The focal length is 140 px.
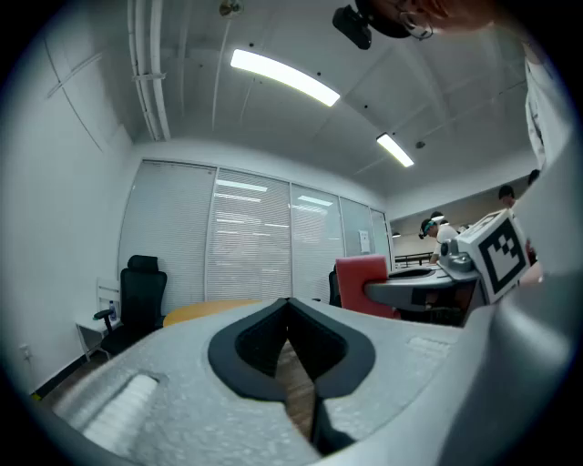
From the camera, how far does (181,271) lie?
4.305 feet

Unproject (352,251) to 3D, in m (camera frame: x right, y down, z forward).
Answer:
(1.264, 0.421, 2.631)

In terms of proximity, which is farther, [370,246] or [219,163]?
[370,246]

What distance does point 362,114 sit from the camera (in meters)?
2.032

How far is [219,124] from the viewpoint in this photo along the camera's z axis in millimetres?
1867

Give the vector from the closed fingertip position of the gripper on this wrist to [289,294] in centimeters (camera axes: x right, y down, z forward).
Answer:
(-2.7, 84.3, 172.2)

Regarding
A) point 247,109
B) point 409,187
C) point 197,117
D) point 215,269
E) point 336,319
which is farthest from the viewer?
point 409,187

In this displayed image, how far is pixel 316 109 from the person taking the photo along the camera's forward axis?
82.22 inches

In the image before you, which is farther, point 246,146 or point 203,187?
point 246,146

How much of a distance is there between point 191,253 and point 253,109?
264.0cm

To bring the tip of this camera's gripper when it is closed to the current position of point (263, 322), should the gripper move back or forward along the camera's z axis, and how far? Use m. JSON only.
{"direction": "back", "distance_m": 0.034}

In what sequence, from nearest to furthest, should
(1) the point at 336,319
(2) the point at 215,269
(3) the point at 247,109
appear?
(1) the point at 336,319 → (2) the point at 215,269 → (3) the point at 247,109

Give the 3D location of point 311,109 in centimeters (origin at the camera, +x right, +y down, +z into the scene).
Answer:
(38.8, -230.2, 209.0)

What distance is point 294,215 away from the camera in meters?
2.167

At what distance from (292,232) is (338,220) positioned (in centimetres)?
108.5

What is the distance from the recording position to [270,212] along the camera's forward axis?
1.979m

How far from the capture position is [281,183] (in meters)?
2.190

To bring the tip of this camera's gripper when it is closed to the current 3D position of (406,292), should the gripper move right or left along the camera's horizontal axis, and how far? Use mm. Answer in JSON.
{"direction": "right", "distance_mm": 114}

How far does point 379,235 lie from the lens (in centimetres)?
334.6

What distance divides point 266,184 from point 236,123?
1371mm

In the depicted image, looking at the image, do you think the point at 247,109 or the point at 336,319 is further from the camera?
the point at 247,109

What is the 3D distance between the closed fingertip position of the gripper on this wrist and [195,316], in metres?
1.158

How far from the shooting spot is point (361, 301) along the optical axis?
0.164 m

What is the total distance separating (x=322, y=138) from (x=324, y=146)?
0.247 meters

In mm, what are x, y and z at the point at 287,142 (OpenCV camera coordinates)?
(-63, -1772, 2468)

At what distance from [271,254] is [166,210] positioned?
146.8 cm

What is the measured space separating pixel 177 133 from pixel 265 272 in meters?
2.527
